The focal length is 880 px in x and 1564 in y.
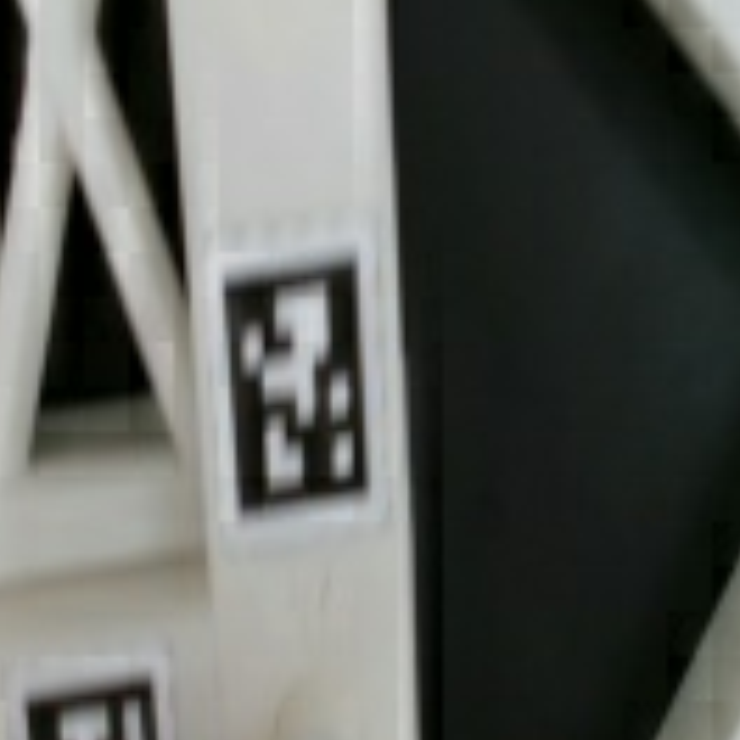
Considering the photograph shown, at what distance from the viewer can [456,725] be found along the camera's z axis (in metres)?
0.244

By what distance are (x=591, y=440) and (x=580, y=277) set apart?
0.025 meters

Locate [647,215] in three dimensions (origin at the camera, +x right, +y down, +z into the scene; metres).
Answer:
(0.072, -0.023, 0.229)

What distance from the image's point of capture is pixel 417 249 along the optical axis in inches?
9.07

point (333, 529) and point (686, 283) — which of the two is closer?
point (333, 529)

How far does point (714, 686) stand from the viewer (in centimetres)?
22.7

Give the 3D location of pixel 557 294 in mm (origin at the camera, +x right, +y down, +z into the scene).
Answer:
(49, -11, 231)

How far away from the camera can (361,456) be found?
5.44 inches

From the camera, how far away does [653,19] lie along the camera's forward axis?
0.223 meters

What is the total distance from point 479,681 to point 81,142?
143 millimetres

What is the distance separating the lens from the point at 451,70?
0.739 ft

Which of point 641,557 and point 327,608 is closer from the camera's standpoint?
point 327,608

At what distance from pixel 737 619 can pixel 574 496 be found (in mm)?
45

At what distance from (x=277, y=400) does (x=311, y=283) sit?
12 millimetres

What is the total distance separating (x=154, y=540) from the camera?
5.98 inches

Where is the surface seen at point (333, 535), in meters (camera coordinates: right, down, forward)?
(-0.006, 0.015, 0.140)

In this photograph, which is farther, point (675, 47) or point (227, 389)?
point (675, 47)

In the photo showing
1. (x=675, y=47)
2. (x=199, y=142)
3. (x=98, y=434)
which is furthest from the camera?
(x=675, y=47)

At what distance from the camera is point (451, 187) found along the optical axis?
0.750 feet

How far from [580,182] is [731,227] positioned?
0.040 m

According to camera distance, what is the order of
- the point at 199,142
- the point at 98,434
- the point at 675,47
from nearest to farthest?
the point at 199,142 → the point at 98,434 → the point at 675,47

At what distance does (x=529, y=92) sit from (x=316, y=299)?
0.109 meters

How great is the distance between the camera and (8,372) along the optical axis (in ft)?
0.483
